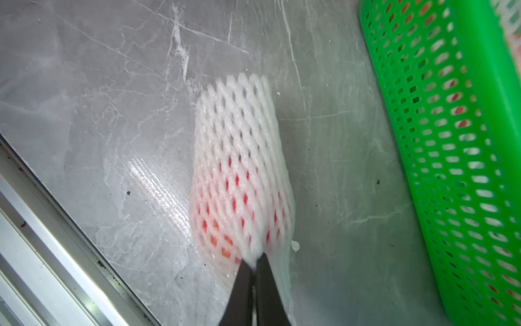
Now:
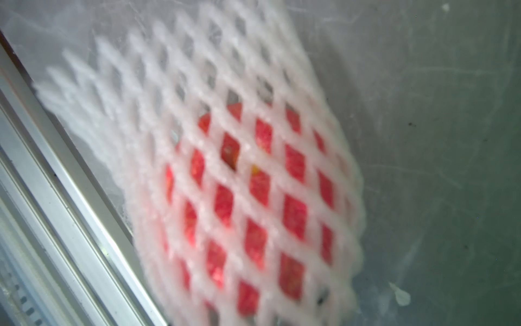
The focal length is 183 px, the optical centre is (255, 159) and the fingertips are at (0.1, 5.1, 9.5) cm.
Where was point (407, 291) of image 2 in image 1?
[297, 241]
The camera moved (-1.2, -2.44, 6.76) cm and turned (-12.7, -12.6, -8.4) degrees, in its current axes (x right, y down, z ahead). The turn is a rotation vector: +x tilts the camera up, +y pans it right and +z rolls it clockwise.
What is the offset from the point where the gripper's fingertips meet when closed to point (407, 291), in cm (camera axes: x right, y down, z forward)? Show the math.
Match in image 1: (297, 241)
Lens distortion: small
With the camera's turn undone = (297, 241) rotated by (12.7, 12.6, 8.4) degrees = (327, 208)
Shift in y = 208 - 291 = -83 px
Pixels from centre = 208 - 159 = 49 px
Depth = (focal length * move down - pixels from centre * move ahead) / shift = (183 * (-2.44) - 49 * 6.76) / (-83) = (-446.52 - 331.24) / (-83) = -777.76 / (-83) = 9.4 cm
Right of the camera ≈ 7.9 cm
Down from the camera ≈ 6.3 cm
Offset = (right, down, depth) - fingertips = (7.9, 6.3, 9.4) - (0.1, 5.1, 9.5) = (7.8, 1.2, -0.1) cm
Between the fingers? no
